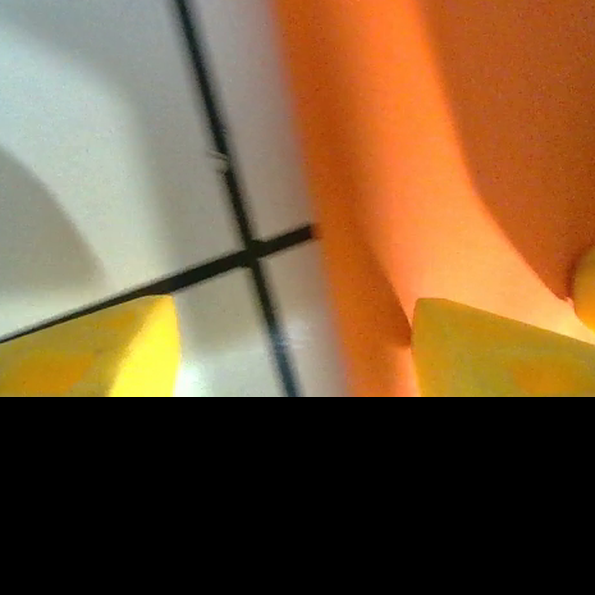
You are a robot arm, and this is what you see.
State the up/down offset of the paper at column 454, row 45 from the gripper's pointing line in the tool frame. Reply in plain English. The TCP, moving up or down in the tool frame to center on the paper at column 454, row 45, needs to go 4.0 cm up.
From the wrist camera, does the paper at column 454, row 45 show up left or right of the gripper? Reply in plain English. In this image, the paper at column 454, row 45 sits on the gripper's right.
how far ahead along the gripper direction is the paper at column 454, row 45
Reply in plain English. The axial distance from the jaws to the paper at column 454, row 45 is 4.4 cm.
